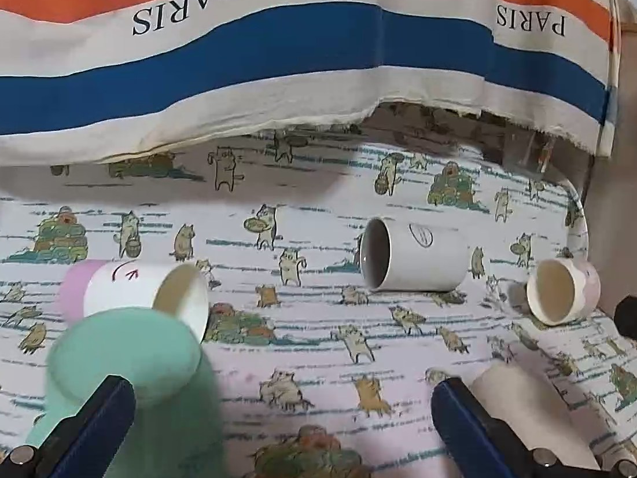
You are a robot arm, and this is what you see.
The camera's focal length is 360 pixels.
Question: After rotating the photo 90 degrees clockwise, is the white cup at (x=412, y=257) higher or lower than the mint green cup at (x=168, y=471)?
Answer: lower

Question: To get the white cup at (x=412, y=257) sharp after focusing on the mint green cup at (x=168, y=471), would the focus have to move farther out?
Answer: yes

Question: Suppose a leash fixed at the camera lets a toy go as far as the white cup at (x=412, y=257) at most. Could the toy get to the mint green cup at (x=168, y=471)?
Answer: yes

Question: From the camera's view, to catch the mint green cup at (x=168, y=471) before it topples sideways into the white cup at (x=412, y=257), put the support on its right or left side?
Answer: right

Question: Cropping away the upper part of the picture bit by bit, which of the mint green cup at (x=168, y=471) or the white cup at (x=412, y=257) is the last to remain?
Answer: the mint green cup

